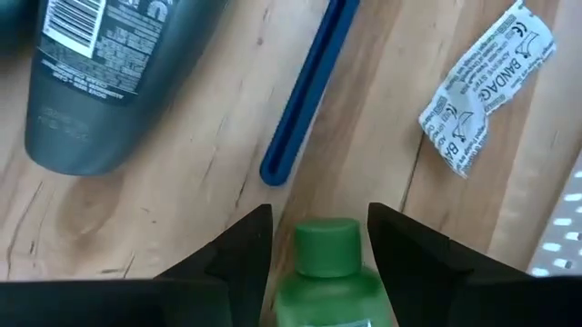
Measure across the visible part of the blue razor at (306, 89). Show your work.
True size ≈ 1.1 cm
Opposite edges: (294, 84), (321, 96)
Apparent size = √((321 - 294)² + (96 - 84)²) = 30 px
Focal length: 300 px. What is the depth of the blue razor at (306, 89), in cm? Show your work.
Distance from the camera = focal length · true size / apparent size = 300 · 1.1 / 30 = 11.0 cm
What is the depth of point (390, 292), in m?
0.088
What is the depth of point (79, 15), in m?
0.077
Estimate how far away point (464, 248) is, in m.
0.070
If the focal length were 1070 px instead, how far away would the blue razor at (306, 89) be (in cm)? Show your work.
Distance from the camera = focal length · true size / apparent size = 1070 · 1.1 / 30 = 39.2 cm
